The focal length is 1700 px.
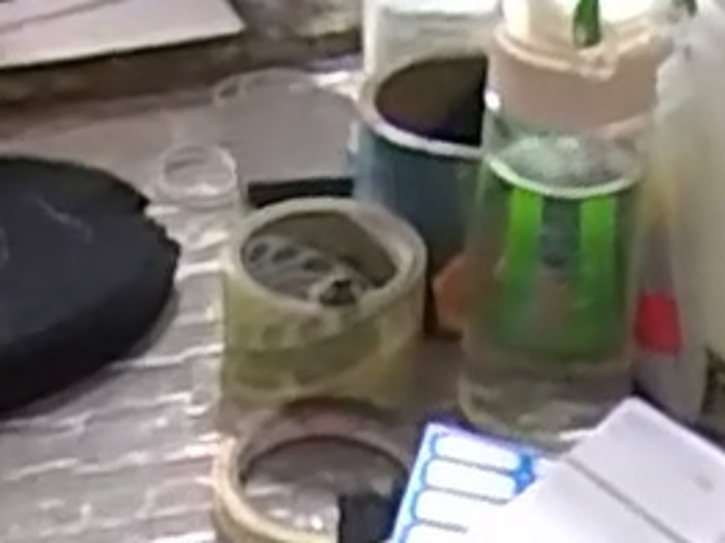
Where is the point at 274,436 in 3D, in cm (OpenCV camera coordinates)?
(-3.9, 7.2, 74.8)

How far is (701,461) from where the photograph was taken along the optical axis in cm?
63.2

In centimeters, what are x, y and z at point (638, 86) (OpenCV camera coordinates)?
(10.4, -7.0, 65.0)

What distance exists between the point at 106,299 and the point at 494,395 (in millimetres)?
184

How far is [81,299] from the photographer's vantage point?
785 mm

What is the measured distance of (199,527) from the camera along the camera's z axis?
0.702 metres

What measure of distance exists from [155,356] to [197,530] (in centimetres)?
11.9

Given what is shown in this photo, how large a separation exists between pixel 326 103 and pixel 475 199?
0.251 m

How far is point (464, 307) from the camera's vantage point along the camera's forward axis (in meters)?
0.794

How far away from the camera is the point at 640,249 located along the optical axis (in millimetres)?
723

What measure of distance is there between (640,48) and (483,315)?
19.0 cm

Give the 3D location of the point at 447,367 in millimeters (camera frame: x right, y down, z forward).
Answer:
(39, 44, 800)

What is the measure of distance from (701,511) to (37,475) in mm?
279

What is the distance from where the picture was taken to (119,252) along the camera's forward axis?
2.686 feet

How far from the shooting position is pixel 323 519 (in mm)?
693

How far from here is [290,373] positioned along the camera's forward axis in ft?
2.471

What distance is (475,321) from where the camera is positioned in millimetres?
795
